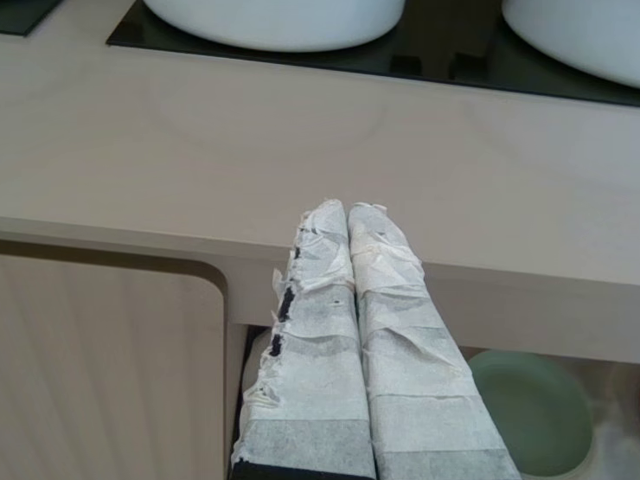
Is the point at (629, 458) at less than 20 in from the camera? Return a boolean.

False

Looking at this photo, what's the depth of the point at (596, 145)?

About 21.7 in.

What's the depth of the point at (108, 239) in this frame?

It's 15.2 in away.

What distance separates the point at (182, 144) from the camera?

Looks like 18.4 in.

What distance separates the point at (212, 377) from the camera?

Roughly 19.2 in.

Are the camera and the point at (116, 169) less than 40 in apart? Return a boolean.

True

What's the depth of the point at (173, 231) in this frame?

That's 15.2 in.

